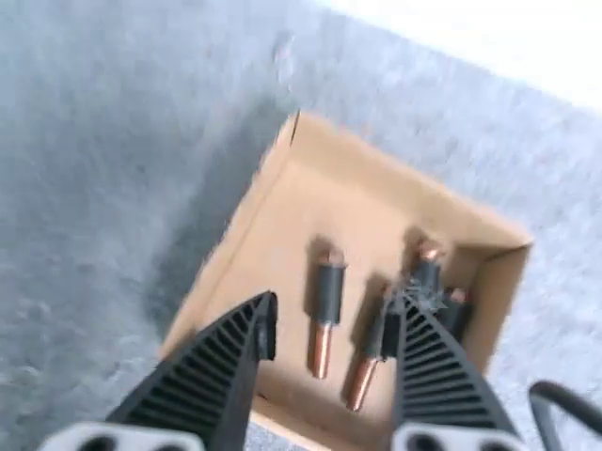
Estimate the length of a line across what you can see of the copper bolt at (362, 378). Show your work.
Physical span ≈ 3.2 cm
Edges: (351, 410), (370, 358)
Apparent span = √((370 − 351)² + (410 − 358)²) = 55 px
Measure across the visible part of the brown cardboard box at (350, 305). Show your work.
Physical span ≈ 15.2 cm
Edges: (280, 433), (422, 174)
Apparent span = √((422 − 280)² + (433 − 174)²) = 295 px
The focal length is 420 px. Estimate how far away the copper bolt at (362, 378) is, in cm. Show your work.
Distance = focal length × physical span ÷ apparent span = 420 × 3.2 ÷ 55 = 24.4 cm
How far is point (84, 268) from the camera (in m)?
0.25
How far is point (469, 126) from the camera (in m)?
0.31
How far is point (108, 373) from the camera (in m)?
0.24
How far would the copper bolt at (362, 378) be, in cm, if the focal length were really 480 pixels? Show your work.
Distance = focal length × physical span ÷ apparent span = 480 × 3.2 ÷ 55 = 27.9 cm
